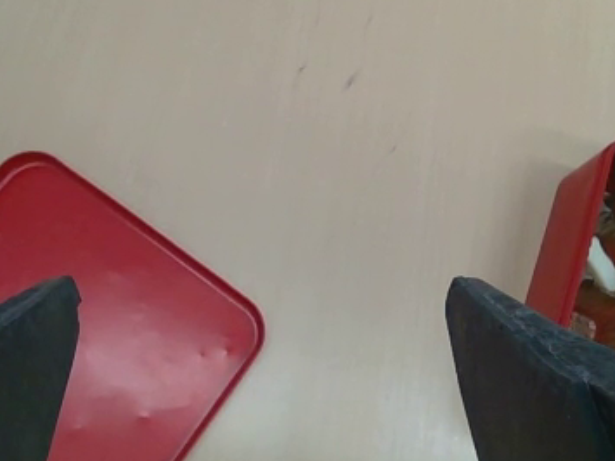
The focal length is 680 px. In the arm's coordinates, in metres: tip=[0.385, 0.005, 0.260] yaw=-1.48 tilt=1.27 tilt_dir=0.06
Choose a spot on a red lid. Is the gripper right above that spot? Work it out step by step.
Red lid: pixel (170, 337)
Spot straight below the gripper: (232, 405)
Error right in the image ≈ -0.037 m
Error up in the image ≈ 0.037 m
Image right, in the arm's axes = (cos(yaw), sin(yaw)) = (cos(-1.48), sin(-1.48)) = (0.091, -0.996)
Image up, in the arm's axes = (-sin(yaw), cos(yaw)) = (0.996, 0.091)
Move = error right × image right + error up × image up = -0.037 × (0.091, -0.996) + 0.037 × (0.996, 0.091) = (0.033, 0.040) m
Target = tip + move = (0.385, 0.005) + (0.033, 0.040) = (0.418, 0.045) m
Distance to move = √(0.033² + 0.040²) = 0.052 m
Lined up (within 0.02 m)? 0.052 ≥ 0.02, so no
